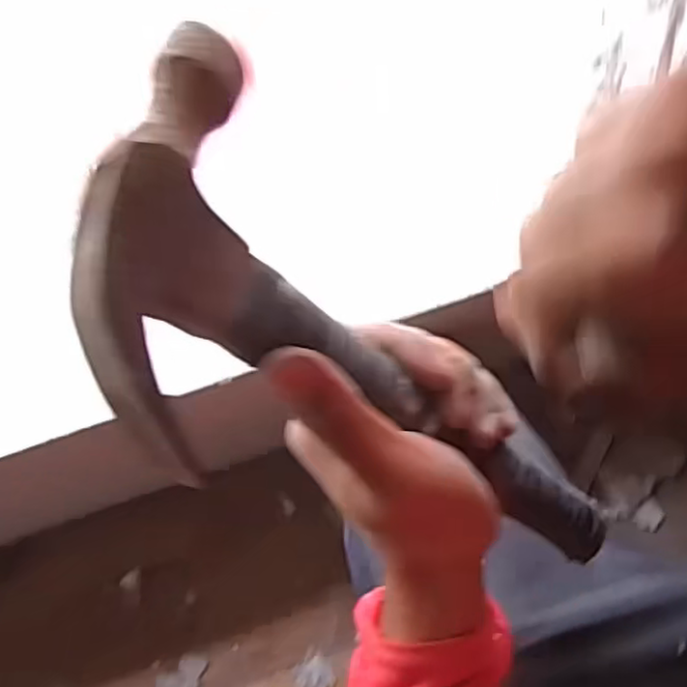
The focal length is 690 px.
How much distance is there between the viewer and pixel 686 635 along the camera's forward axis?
0.429 m

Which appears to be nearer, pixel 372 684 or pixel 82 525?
pixel 372 684

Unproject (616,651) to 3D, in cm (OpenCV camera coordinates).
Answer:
(18.5, 21.0, 42.8)

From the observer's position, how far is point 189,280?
21.9 cm

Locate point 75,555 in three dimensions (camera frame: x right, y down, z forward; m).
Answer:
(-0.301, 0.243, 0.750)

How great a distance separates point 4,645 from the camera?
0.745 meters

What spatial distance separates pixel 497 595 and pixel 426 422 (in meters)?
0.217

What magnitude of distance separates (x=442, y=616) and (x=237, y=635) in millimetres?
533

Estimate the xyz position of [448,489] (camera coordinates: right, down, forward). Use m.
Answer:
(0.040, 0.057, 0.253)

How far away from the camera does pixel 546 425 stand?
2.531ft

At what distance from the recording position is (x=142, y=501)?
2.473ft

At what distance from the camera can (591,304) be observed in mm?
222

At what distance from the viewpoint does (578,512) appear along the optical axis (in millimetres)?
364

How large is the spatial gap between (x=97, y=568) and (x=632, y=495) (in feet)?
2.026

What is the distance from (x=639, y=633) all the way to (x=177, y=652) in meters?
0.530

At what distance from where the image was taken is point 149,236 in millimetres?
205

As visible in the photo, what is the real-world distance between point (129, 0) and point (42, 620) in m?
0.963

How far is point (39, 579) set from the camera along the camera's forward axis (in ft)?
2.445

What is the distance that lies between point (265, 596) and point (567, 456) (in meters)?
0.380
